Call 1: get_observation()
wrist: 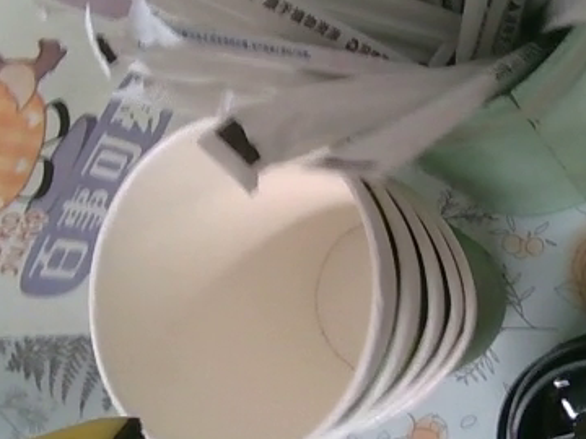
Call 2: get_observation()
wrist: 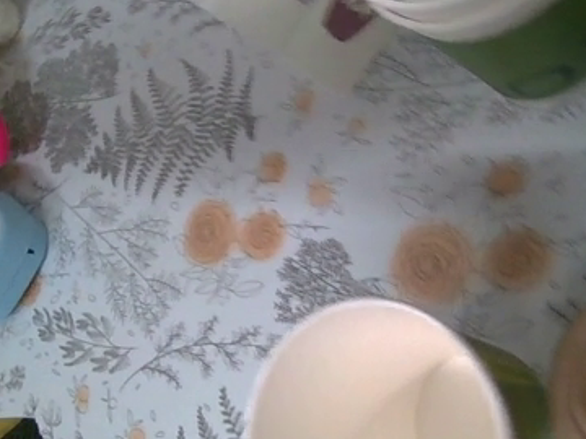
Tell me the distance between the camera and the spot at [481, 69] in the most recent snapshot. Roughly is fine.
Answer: ~242mm.
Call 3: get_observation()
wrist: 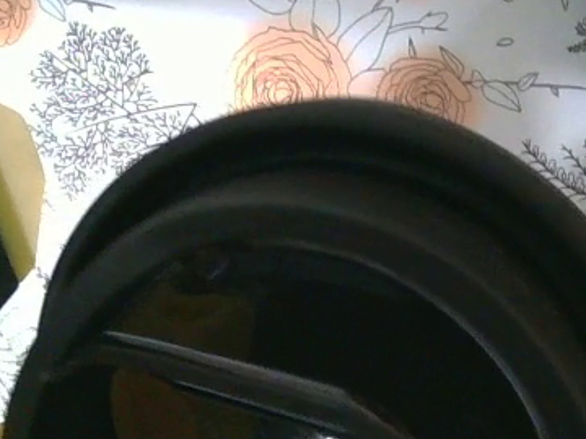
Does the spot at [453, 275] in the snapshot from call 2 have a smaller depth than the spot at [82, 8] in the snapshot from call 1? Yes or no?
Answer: No.
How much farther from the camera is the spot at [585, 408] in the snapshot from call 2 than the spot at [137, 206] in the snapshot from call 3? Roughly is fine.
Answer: 127mm.
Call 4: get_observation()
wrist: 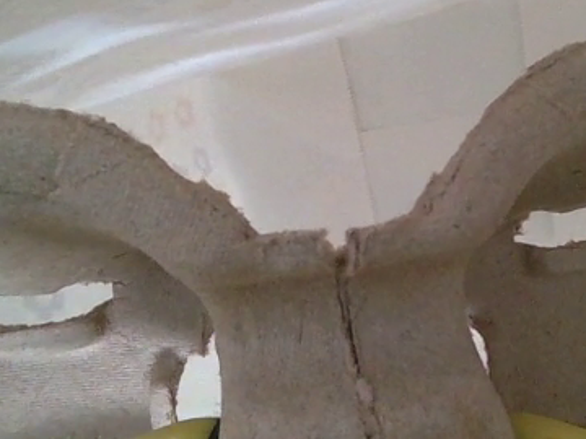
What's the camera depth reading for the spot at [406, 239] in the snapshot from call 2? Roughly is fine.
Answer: ~313mm.
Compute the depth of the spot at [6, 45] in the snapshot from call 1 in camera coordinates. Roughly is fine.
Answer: ~171mm.
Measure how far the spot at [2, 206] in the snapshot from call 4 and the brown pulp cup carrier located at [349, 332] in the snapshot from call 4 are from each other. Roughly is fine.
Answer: ~44mm.
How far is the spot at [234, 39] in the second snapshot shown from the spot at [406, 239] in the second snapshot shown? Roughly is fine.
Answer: ~187mm.
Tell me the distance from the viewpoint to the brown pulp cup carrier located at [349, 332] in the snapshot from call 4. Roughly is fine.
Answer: ~70mm.
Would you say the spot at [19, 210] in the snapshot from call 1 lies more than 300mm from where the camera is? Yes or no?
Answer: No.
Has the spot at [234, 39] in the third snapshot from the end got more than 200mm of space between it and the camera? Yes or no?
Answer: Yes.
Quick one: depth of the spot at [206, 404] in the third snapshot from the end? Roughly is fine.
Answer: ~366mm.
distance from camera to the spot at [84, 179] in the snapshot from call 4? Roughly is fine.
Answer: ~71mm.
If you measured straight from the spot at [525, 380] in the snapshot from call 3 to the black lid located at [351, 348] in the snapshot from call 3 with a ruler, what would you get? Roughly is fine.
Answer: ~19mm.
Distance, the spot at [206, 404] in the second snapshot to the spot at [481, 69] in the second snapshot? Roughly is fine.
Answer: ~238mm.
